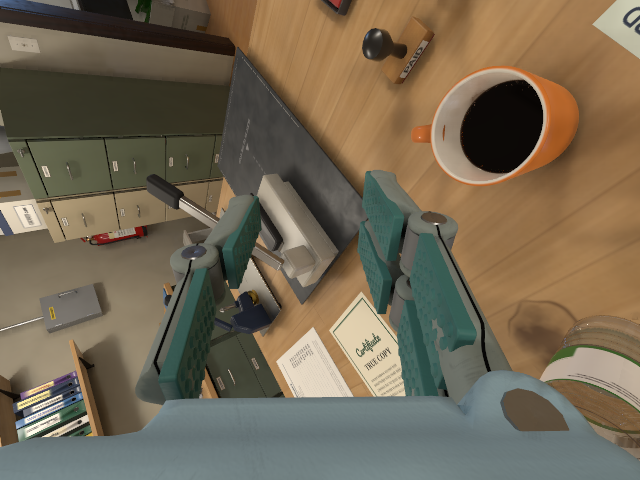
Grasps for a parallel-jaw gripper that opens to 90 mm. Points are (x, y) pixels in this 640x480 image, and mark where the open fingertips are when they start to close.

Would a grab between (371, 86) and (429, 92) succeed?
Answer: No

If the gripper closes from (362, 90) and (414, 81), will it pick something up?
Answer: No

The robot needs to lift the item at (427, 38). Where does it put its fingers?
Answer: [[377, 65], [401, 27]]

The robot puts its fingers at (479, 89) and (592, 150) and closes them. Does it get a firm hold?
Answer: No

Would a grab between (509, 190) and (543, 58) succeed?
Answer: Yes

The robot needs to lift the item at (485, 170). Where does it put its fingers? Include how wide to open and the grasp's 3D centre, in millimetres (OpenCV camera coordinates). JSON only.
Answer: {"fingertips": [[508, 181], [529, 69]], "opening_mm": 90, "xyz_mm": [172, -96, 252]}

